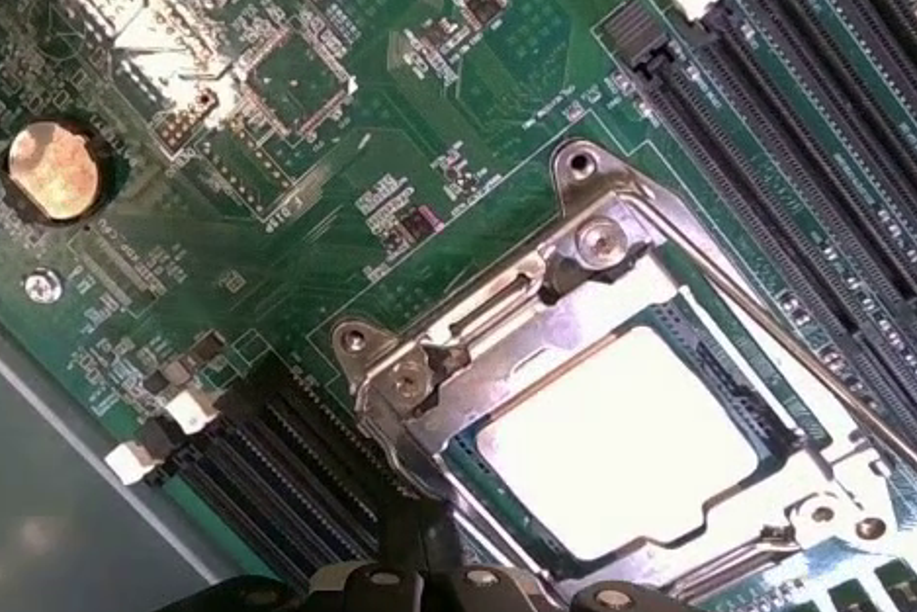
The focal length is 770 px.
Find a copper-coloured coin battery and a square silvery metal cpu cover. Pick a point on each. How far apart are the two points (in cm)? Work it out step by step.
Copper-coloured coin battery: at (49, 169), depth ~ 15.3 cm
Square silvery metal cpu cover: at (616, 413), depth ~ 14.6 cm
Offset in the image plane ~ 12.0 cm
Depth offset = 15.3 - 14.6 = 0.7 cm
Distance = sqrt(offset in the image plane**2 + depth offset**2) = sqrt(12.0**2 + 0.7**2) = 12.0 cm
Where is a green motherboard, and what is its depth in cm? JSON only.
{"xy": [311, 83], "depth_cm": 14.3}
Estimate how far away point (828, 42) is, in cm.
12.0
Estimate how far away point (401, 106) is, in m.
0.141
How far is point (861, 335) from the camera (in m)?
0.136
